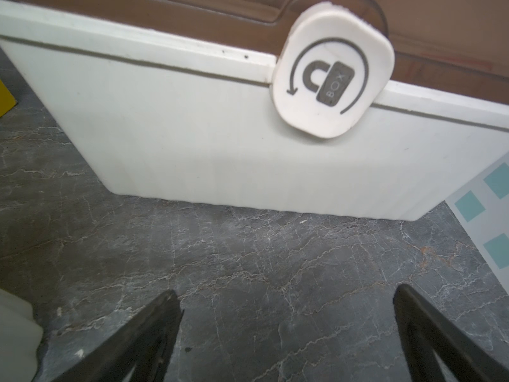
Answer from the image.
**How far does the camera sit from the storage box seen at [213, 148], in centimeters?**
approximately 15 centimeters

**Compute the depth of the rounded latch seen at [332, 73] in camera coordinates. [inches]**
approximately 4 inches

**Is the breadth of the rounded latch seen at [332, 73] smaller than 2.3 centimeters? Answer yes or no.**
no

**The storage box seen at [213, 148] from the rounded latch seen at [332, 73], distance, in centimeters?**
approximately 9 centimeters

